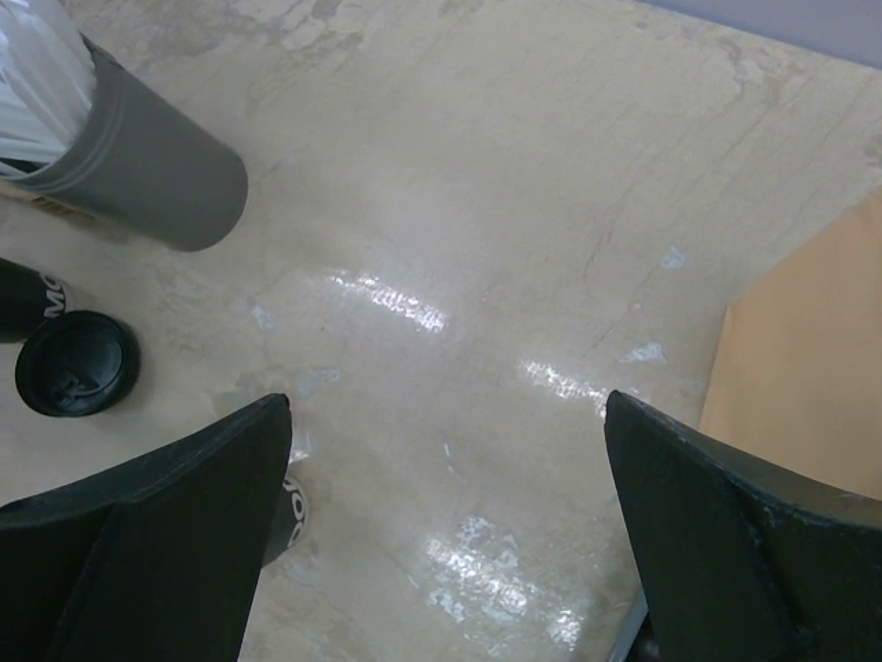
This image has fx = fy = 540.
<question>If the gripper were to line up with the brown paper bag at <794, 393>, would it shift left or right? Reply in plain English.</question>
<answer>The brown paper bag at <794, 393>? right.</answer>
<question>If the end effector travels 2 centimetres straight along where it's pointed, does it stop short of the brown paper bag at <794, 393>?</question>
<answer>Yes.</answer>
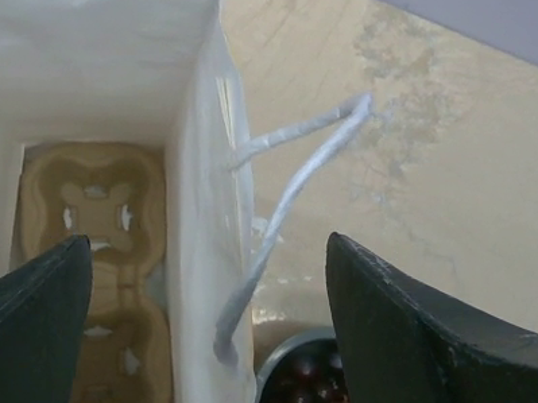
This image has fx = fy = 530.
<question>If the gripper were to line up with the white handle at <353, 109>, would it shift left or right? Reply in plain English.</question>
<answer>The white handle at <353, 109>? right.</answer>
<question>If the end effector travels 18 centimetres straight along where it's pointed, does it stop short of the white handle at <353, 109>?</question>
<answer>Yes.</answer>
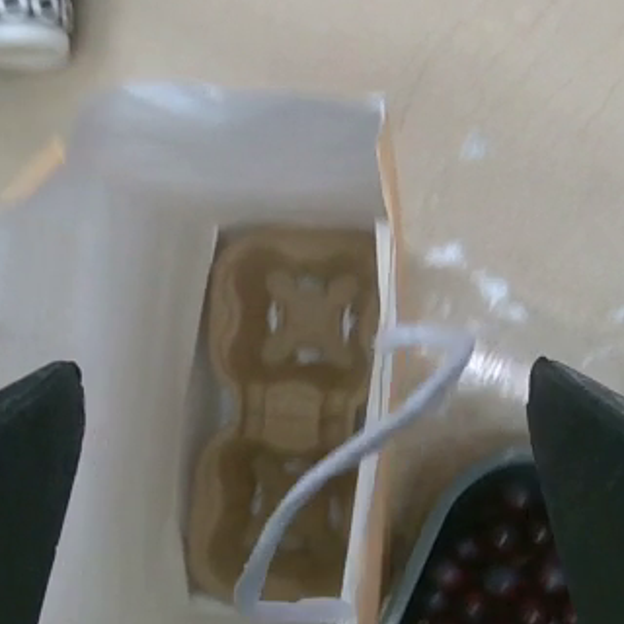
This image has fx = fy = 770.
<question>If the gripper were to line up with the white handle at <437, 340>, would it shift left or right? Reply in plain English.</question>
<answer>The white handle at <437, 340>? right.</answer>
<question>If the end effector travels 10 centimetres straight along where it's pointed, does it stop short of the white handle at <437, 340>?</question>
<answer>Yes.</answer>
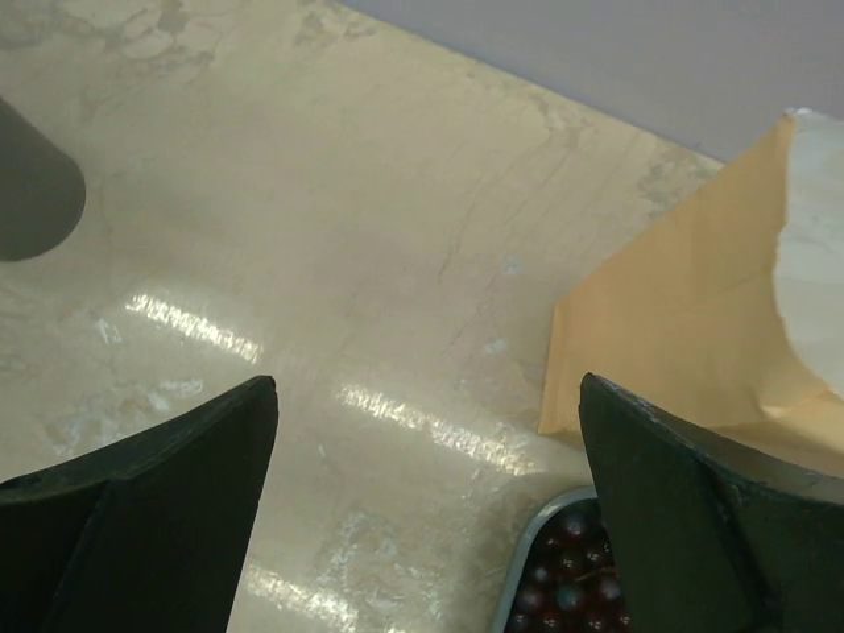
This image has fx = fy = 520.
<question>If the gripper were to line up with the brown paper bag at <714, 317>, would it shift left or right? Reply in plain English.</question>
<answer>The brown paper bag at <714, 317>? right.</answer>
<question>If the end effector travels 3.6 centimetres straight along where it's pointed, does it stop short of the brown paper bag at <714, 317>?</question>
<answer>Yes.</answer>
